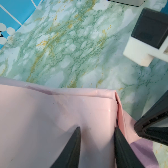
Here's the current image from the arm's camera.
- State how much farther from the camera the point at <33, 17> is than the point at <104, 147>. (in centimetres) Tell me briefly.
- Approximately 24.3 centimeters.
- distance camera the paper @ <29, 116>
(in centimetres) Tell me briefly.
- It's roughly 12.1 centimeters from the lens.
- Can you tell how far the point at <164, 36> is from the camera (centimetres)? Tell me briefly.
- Estimated at 6.3 centimeters.
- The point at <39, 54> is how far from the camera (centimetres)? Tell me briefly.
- About 26.6 centimeters from the camera.
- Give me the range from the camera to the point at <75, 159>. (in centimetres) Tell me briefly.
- About 7.6 centimeters.
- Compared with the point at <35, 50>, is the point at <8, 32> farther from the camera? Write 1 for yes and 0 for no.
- 1
